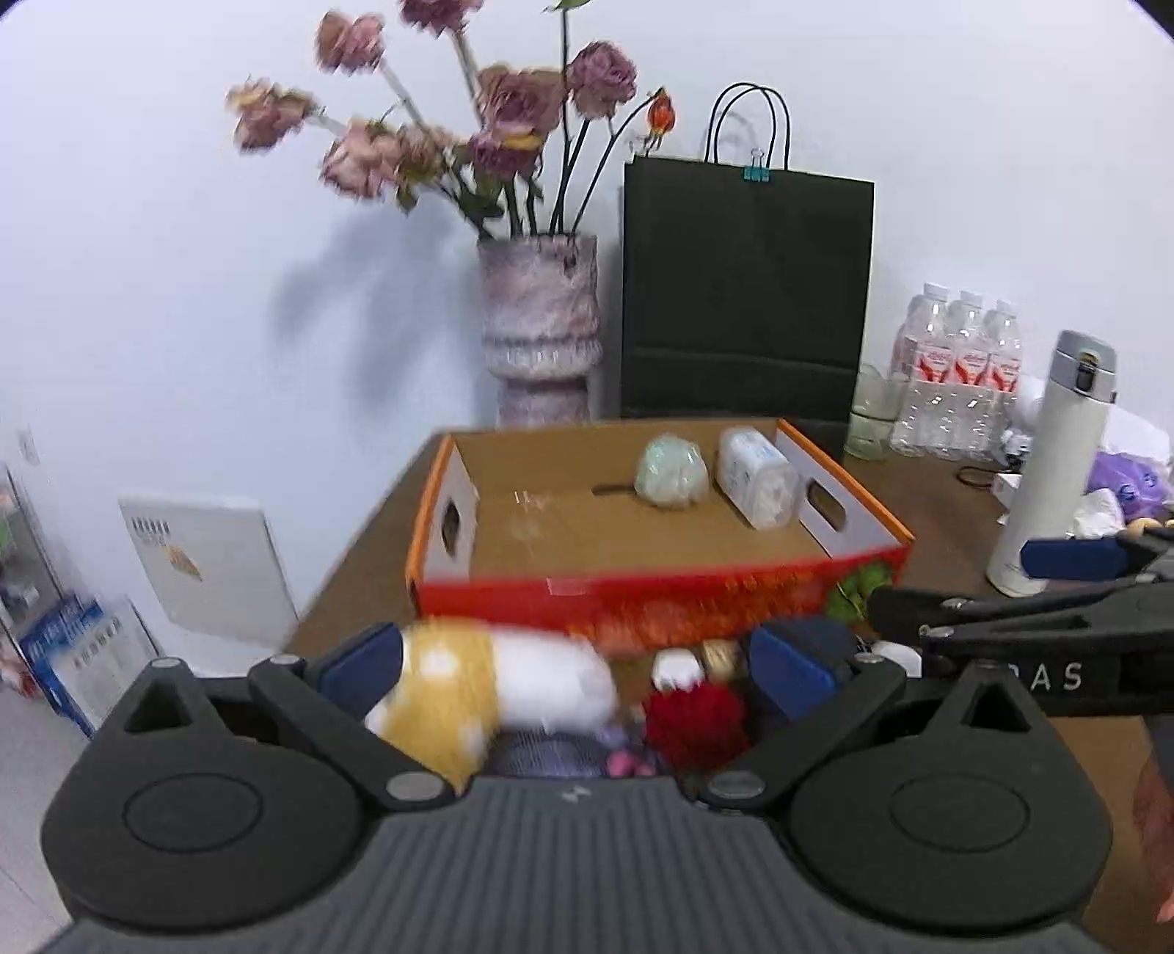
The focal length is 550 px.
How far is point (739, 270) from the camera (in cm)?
48.3
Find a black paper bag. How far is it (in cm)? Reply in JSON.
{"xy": [744, 294], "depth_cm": 49.2}
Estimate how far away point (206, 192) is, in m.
0.555
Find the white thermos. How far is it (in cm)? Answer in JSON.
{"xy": [1048, 470], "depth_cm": 30.5}
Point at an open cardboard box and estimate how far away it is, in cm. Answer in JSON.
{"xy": [660, 544], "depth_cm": 44.1}
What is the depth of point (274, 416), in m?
0.710
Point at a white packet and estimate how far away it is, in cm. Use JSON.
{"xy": [755, 478], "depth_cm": 44.0}
